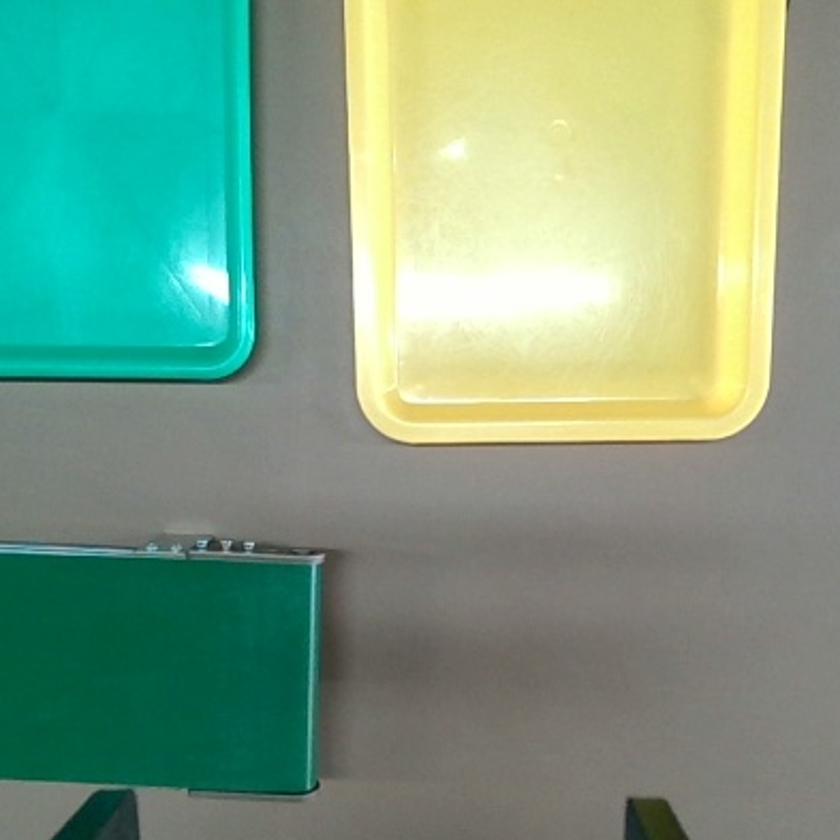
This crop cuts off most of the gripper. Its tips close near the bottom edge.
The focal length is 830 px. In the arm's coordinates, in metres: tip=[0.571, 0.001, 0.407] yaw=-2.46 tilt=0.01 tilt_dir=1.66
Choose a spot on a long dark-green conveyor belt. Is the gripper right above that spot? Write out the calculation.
Long dark-green conveyor belt: at (11, 665)
Where the gripper would land: (423, 532)
Gap right in the image ≈ -0.256 m
Gap up in the image ≈ -0.072 m
Image right, in the arm's axes = (cos(yaw), sin(yaw)) = (cos(-2.46), sin(-2.46)) = (-0.777, -0.630)
Image up, in the arm's axes = (-sin(yaw), cos(yaw)) = (0.630, -0.777)
Move = gap right × image right + gap up × image up = -0.256 × (-0.777, -0.630) + (-0.072) × (0.630, -0.777) = (0.154, 0.217) m
Goal = tip + move = (0.571, 0.001) + (0.154, 0.217) = (0.725, 0.218) m
Distance to move = √(0.154² + 0.217²) = 0.266 m
Lined up (within 0.02 m)? 0.266 ≥ 0.02, so no
